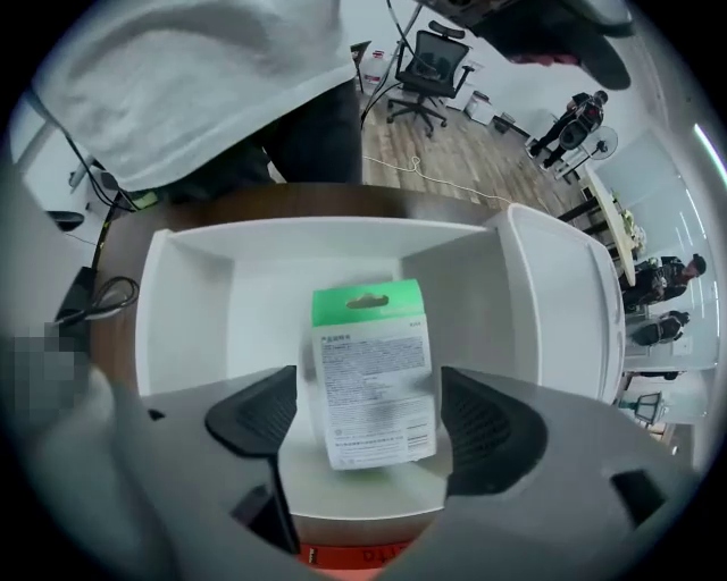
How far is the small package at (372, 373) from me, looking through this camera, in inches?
Roughly 3.7 in.

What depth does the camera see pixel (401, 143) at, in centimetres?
Roughly 121.9 cm.

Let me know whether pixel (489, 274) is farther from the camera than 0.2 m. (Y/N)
N.

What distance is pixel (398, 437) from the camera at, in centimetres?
Roughly 8.7 cm.

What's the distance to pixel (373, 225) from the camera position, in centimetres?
Roughly 8.4 cm.

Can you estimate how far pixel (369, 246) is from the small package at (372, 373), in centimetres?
Roughly 8.2 cm.

